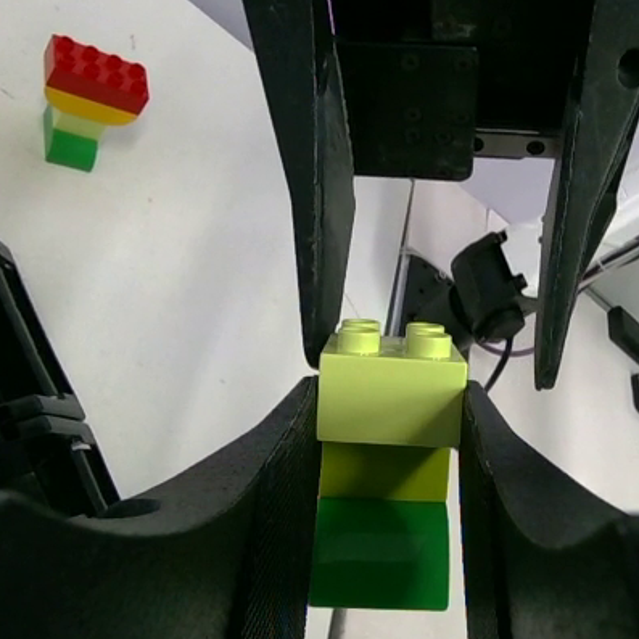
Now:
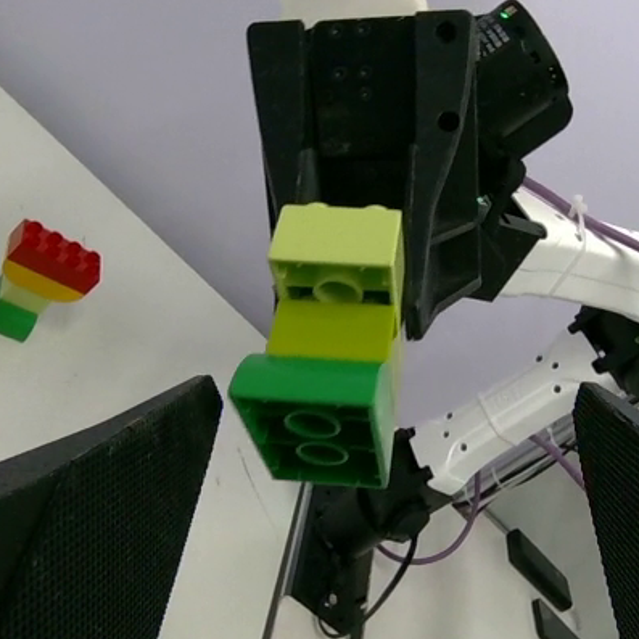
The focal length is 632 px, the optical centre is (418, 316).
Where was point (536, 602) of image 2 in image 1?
[636, 377]
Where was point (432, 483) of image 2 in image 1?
[526, 291]
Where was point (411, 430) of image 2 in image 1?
[502, 234]
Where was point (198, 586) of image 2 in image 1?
hidden
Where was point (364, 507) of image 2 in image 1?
[457, 311]
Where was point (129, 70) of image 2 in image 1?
out of view
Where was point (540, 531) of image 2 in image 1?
out of view
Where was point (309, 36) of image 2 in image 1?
moved
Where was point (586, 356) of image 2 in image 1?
out of view
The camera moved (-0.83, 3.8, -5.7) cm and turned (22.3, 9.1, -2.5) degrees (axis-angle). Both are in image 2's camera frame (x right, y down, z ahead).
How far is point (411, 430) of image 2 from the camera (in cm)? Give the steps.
Same point in image 1: (502, 234)
Lens distortion: small
Corrected for the turn = (502, 234) rotated by (-22.3, -9.1, 2.5) degrees = (399, 486)
Shift in y = 486 - 430 = 56 px
Pixels from centre = 486 - 316 = 170 px
Depth = (focal length * move down - pixels from centre * move ahead) / shift = (632 * 3.8 - 170 * (-5.7)) / 56 = (2401.6 - (-969)) / 56 = 3370.6 / 56 = 60.2 cm
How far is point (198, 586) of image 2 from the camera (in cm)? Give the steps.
Same point in image 1: hidden, so can't triangulate
Depth by eye ≈ 49.4 cm
